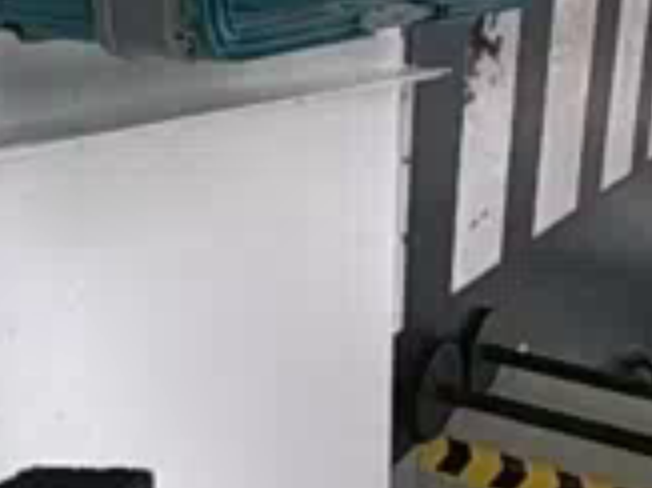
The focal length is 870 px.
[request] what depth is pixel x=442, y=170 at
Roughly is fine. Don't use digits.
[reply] Two hundred fifty-eight centimetres.
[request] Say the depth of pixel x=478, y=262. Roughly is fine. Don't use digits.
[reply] Two hundred ninety-three centimetres.
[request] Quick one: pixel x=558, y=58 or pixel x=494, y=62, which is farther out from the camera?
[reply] Pixel x=558, y=58.
